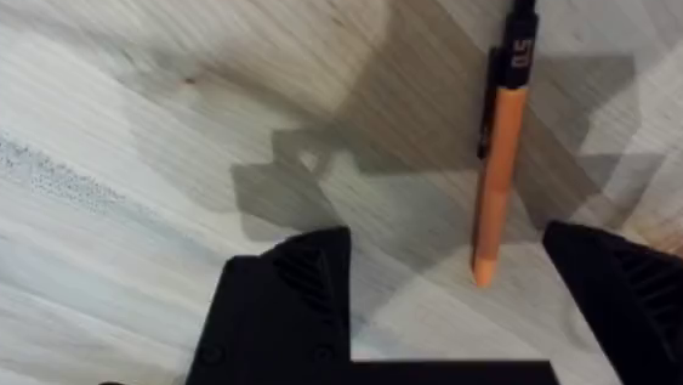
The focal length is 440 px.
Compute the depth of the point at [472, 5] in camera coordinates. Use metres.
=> approx. 0.14 metres
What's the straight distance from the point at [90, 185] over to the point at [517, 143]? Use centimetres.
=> approx. 17 centimetres
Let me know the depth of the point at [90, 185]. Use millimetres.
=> approx. 183 millimetres
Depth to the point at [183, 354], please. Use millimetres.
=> approx. 267 millimetres
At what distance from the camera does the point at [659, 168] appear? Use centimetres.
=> approx. 19 centimetres
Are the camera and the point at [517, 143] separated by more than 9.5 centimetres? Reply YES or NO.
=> YES
